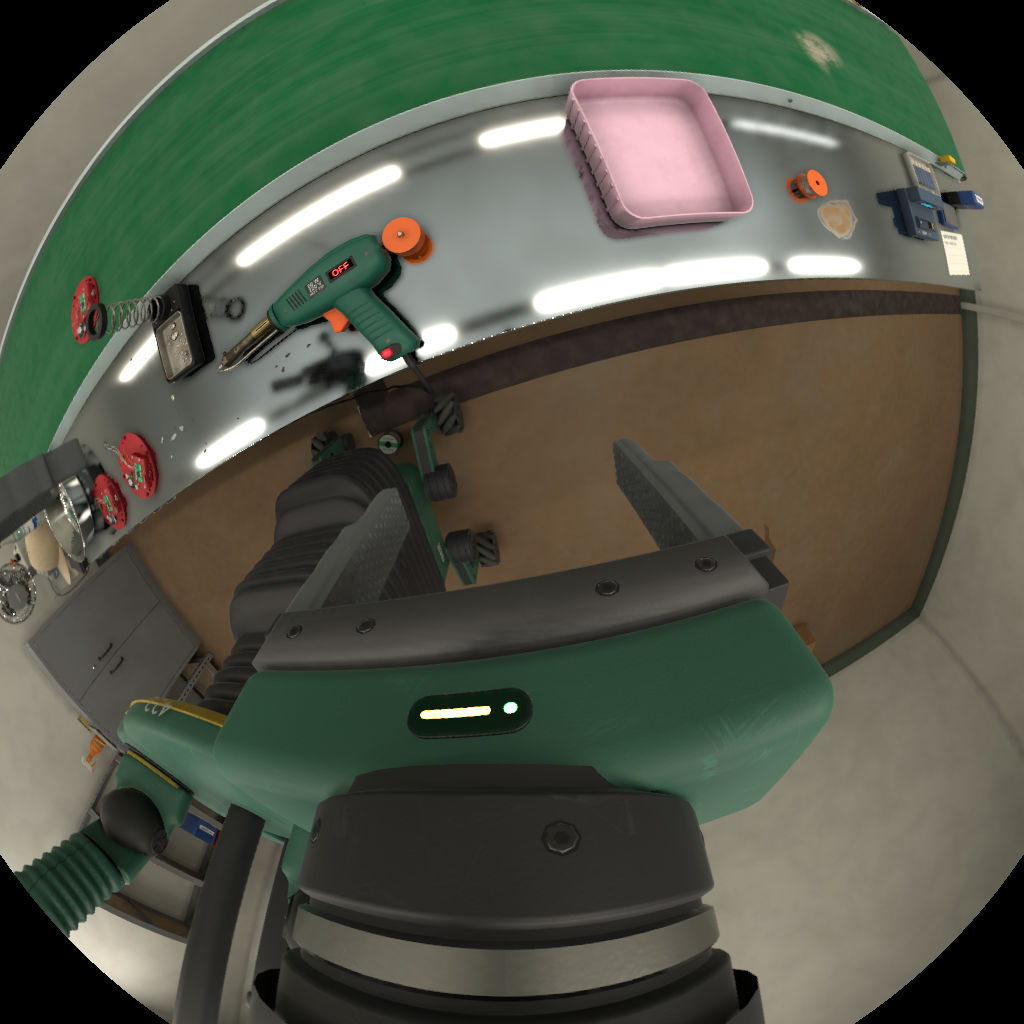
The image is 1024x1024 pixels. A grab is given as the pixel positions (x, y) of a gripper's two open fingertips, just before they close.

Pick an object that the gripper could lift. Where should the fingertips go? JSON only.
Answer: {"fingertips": [[588, 208], [625, 192]]}

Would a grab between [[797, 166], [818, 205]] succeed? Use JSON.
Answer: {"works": true}

